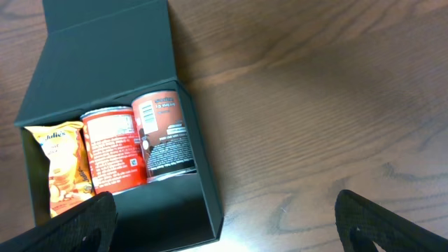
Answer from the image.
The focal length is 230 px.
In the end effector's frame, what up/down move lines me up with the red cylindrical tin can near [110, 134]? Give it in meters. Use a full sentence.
In the tool frame, the vertical correction needed to align with the red cylindrical tin can near [110, 134] is 0.049 metres down.
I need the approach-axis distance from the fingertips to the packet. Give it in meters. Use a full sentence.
Projected onto the approach axis, the distance from the fingertips to the packet comes to 0.158 metres.
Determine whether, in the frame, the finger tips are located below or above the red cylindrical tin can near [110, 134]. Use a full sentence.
In the frame, the finger tips are below the red cylindrical tin can near [110, 134].
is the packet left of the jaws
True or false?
true
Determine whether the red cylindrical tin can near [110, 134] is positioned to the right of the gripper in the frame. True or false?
false
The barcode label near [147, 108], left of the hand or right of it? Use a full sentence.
The lateral correction needed for the barcode label near [147, 108] is to the left.
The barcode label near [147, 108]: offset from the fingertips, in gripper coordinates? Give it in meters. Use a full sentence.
The TCP reaches the barcode label near [147, 108] after a tool-frame translation of 0.089 metres left, 0.021 metres down and 0.178 metres forward.
